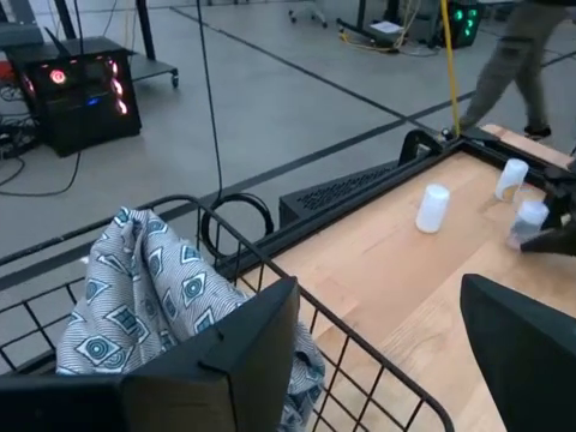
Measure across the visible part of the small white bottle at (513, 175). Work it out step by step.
True span ~ 6.7 cm
Edges: (503, 199), (520, 160)
Apparent span = sqrt((520 - 503)**2 + (199 - 160)**2) = 43 px
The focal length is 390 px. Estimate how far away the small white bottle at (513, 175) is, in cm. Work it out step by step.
Distance = focal length * true span / apparent span = 390 * 6.7 / 43 = 60.8 cm
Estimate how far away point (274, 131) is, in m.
2.528
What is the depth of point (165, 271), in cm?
24.1
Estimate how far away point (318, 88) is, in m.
3.166
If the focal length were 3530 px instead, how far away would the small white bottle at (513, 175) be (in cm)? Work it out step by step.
Distance = focal length * true span / apparent span = 3530 * 6.7 / 43 = 550.0 cm
